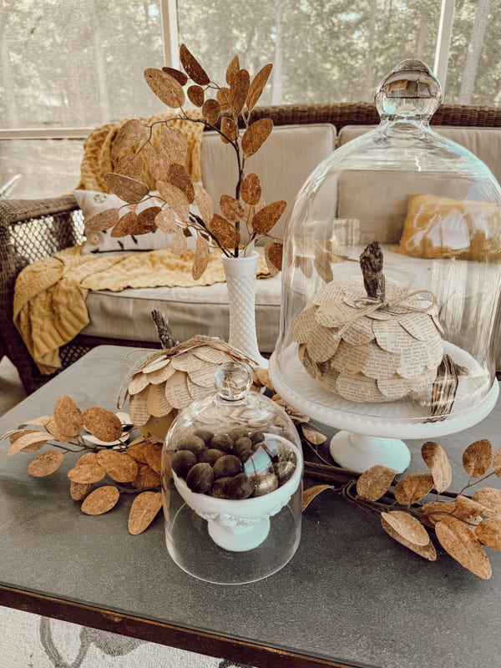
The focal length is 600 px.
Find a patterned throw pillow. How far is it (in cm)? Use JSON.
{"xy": [122, 242], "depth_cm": 186.9}
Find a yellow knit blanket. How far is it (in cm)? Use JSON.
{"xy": [84, 274], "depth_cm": 167.5}
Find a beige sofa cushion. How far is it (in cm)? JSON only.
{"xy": [270, 163], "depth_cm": 189.7}
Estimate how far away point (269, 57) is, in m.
2.547
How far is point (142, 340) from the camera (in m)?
1.631
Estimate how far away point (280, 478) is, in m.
0.727
